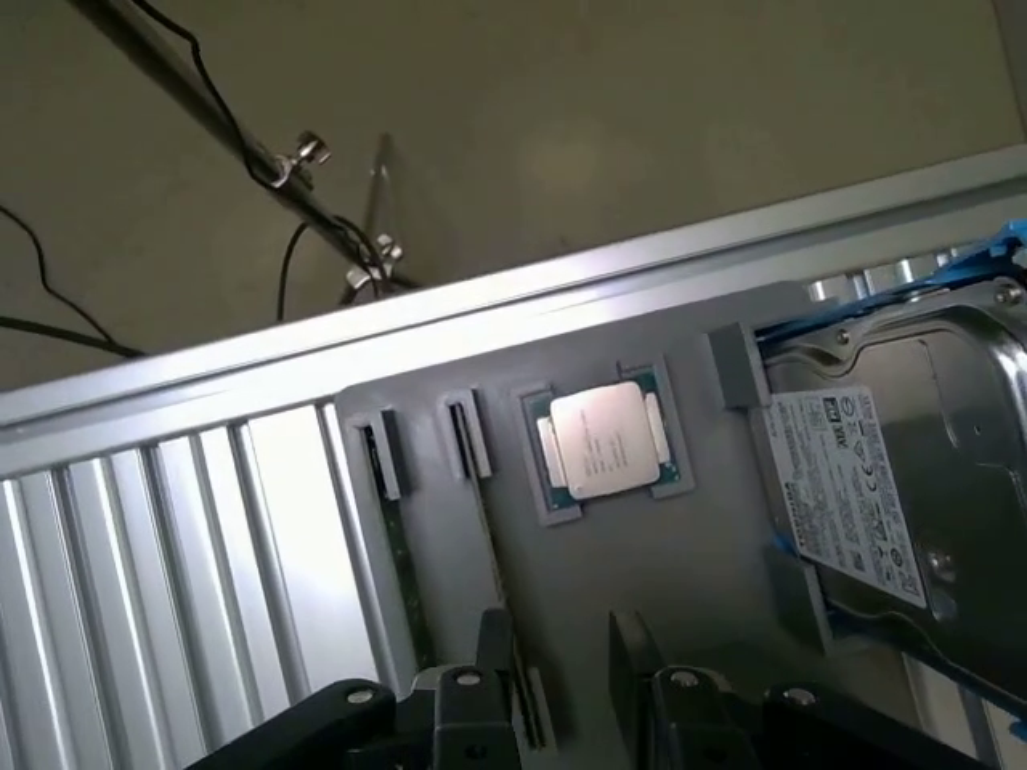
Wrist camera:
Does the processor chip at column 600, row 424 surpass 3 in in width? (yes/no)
no
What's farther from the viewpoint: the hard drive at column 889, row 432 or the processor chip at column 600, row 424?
processor chip
